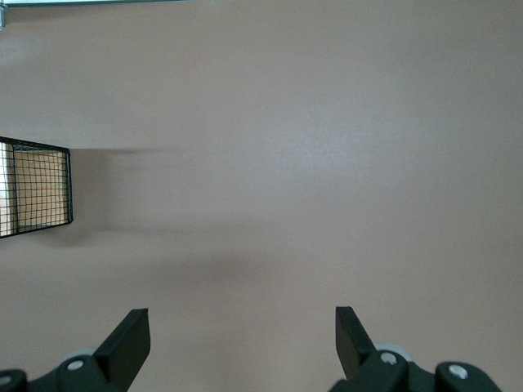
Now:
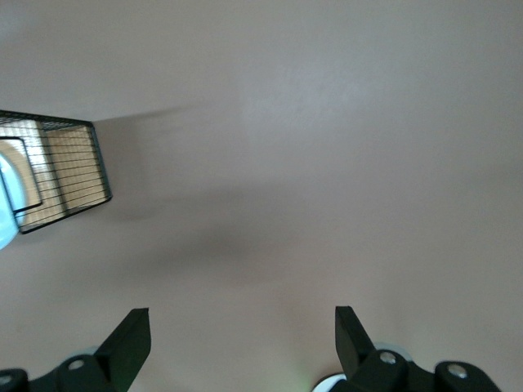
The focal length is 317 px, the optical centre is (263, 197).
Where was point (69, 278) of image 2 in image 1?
[15, 293]
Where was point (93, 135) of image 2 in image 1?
[67, 161]
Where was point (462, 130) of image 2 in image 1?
[408, 208]
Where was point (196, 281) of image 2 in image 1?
hidden
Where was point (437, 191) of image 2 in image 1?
[381, 262]
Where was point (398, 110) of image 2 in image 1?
[351, 181]
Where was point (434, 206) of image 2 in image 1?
[377, 276]
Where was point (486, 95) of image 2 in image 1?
[433, 180]
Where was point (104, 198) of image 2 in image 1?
[63, 221]
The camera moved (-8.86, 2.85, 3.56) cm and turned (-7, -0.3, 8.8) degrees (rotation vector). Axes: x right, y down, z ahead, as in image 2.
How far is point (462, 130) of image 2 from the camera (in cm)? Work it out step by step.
Match in image 1: (408, 208)
Lens distortion: small
Without the rotation = (408, 208) rotated by (7, 0.3, -8.8) degrees = (408, 147)
Parallax in x = 408 - 462 = -54 px
Pixels from centre = 408 - 263 = 145 px
Depth = (focal length × move right - pixels from centre × move ahead) / parallax = (317 × (-8.86) - 145 × 3.56) / (-54) = (-2808.62 - 516.2) / (-54) = -3324.82 / (-54) = 61.6 cm
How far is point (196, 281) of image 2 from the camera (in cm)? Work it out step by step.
Match in image 1: hidden, so can't triangulate
Depth by eye ≈ 67.2 cm
